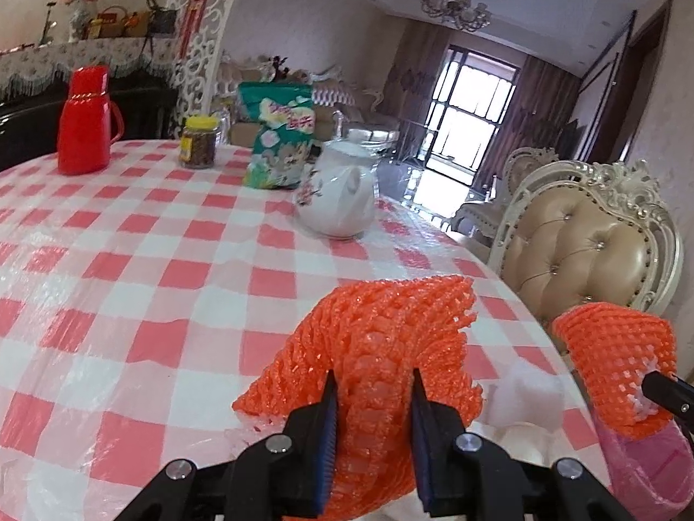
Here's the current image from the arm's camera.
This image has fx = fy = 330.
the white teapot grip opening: 4.1 inches.
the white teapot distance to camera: 18.2 inches.
